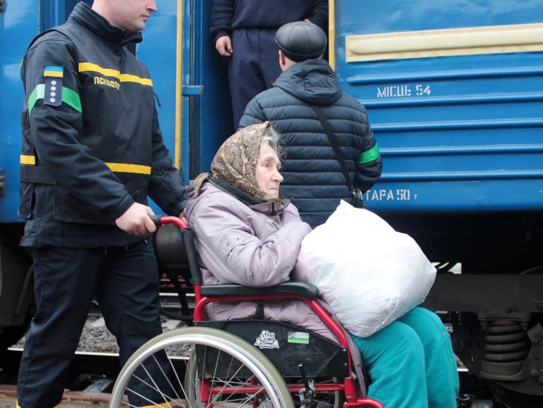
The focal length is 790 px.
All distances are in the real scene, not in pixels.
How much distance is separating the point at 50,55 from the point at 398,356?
156 cm

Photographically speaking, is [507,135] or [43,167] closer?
[43,167]

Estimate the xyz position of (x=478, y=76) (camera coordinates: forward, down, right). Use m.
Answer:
(3.87, -0.63, 1.02)

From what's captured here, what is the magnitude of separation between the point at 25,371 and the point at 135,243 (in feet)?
1.99

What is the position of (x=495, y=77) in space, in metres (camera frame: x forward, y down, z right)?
(3.85, -0.62, 1.10)

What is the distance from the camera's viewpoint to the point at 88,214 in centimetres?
286

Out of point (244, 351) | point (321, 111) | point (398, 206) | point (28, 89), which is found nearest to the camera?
point (244, 351)

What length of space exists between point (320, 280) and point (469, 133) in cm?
180

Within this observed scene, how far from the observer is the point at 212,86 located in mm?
4618

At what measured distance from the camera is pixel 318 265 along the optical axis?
2423 mm

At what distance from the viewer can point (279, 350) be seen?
242cm

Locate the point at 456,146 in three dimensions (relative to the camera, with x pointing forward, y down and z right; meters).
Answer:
(3.91, -0.29, 0.92)

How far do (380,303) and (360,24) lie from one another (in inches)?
84.4

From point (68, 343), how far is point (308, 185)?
3.78ft

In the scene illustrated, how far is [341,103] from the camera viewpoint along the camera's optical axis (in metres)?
3.43

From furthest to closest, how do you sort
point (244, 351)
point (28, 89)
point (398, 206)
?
point (398, 206) > point (28, 89) > point (244, 351)

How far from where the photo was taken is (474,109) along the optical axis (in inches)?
153

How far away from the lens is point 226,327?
98.2 inches

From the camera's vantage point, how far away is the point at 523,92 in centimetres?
381

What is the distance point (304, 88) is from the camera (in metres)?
3.35

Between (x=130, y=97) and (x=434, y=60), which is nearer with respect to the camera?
(x=130, y=97)

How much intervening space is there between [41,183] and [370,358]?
134 cm

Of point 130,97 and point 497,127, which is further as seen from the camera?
point 497,127
